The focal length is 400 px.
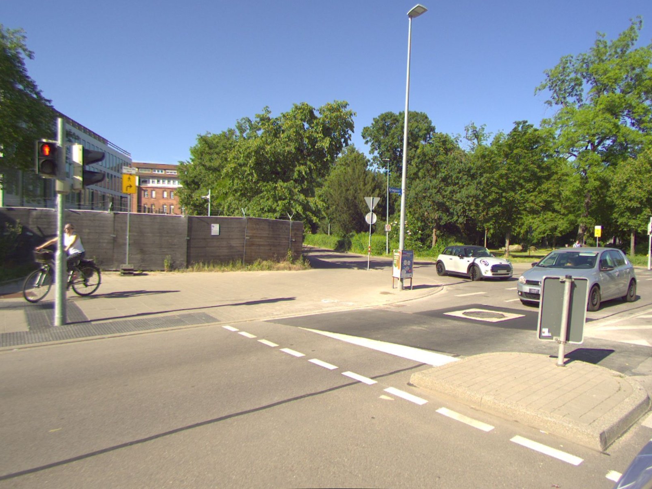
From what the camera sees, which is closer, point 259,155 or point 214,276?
point 214,276

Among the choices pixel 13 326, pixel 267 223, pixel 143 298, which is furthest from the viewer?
pixel 267 223

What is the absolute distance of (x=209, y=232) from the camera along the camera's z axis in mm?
16332

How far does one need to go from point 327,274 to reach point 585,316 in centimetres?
1002

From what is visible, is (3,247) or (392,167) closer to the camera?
(3,247)

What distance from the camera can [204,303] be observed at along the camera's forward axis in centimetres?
949

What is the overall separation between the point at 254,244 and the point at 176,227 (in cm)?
327

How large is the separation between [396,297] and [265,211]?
12.4 metres

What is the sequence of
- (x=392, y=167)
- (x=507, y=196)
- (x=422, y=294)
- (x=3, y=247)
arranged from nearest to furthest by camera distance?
1. (x=422, y=294)
2. (x=3, y=247)
3. (x=507, y=196)
4. (x=392, y=167)

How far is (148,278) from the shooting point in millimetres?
13356

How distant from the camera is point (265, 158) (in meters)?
19.5

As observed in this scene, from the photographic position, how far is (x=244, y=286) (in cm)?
1230

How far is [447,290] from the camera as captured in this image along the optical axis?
13.1 metres

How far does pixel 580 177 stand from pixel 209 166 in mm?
35387

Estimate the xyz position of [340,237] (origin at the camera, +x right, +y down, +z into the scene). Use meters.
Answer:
(2.22, -0.94, 59.77)

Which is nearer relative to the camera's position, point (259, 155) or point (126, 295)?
point (126, 295)

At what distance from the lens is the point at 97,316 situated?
778 centimetres

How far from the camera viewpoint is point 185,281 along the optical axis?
12998 millimetres

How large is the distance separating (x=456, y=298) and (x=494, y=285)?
4271 mm

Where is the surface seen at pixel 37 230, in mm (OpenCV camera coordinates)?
(-9806, -475, 14098)

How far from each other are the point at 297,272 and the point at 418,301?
7172 millimetres

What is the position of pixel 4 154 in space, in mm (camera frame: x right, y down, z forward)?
(-28063, -7549, 36175)

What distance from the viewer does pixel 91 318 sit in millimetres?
7683
